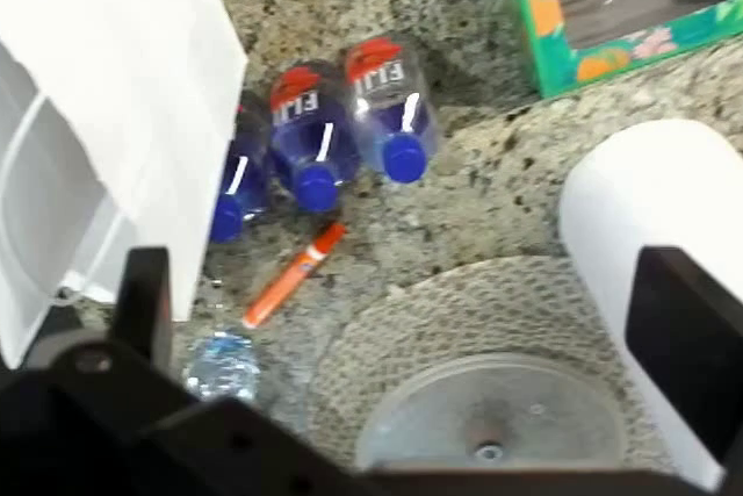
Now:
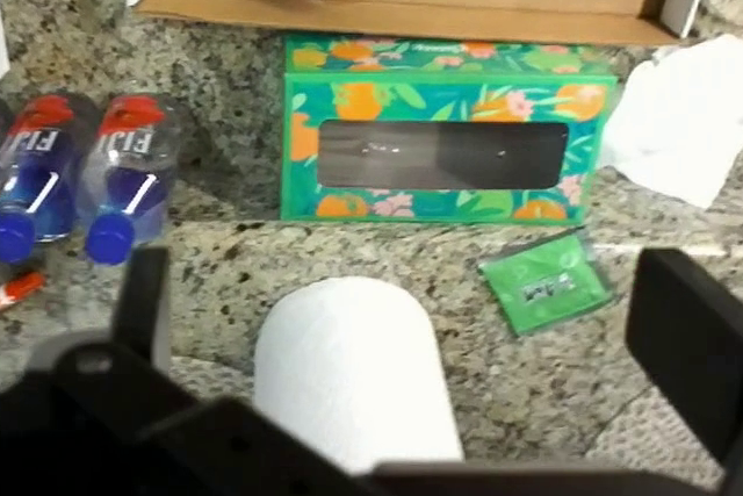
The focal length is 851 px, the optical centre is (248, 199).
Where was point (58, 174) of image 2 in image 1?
[333, 123]
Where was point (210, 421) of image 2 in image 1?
on the gripper
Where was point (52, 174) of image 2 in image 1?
[327, 125]
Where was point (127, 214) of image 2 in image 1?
[410, 133]
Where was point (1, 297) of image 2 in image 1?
[313, 255]
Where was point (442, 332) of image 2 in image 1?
out of view
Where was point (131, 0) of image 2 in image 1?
out of view
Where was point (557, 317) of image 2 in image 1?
out of view
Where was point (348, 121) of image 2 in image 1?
out of view
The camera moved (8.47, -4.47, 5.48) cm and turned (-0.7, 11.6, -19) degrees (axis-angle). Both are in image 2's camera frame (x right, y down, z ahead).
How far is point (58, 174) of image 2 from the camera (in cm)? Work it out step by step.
Match in image 1: (333, 123)
Lens distortion: small
With the camera's turn undone = (333, 123) rotated by (0.7, -11.6, 19) degrees = (185, 116)
Disparity in x = 185 - 58 = 127 px
Pixels from centre = 185 - 248 = -63 px
Depth = (focal length * move right - pixels from centre * move ahead) / disparity = (851 * 8.47 - (-63) * 5.48) / 127 = (7207.97 - (-345.24)) / 127 = 7553.21 / 127 = 59.5 cm
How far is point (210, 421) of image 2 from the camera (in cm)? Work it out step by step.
Match in image 1: it moves with the camera, so can't triangulate
Estimated depth ~ 9.5 cm
